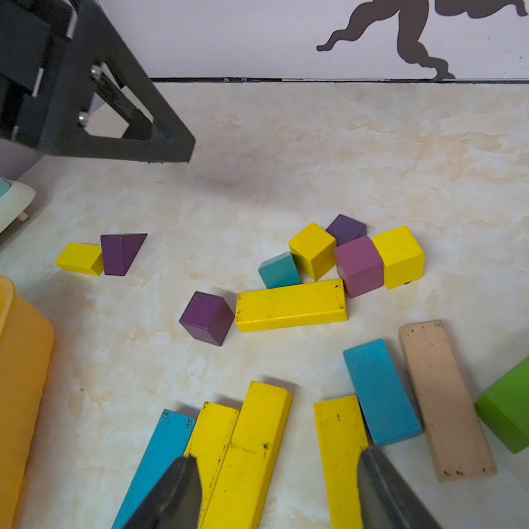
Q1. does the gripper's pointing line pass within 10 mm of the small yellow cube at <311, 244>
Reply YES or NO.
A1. NO

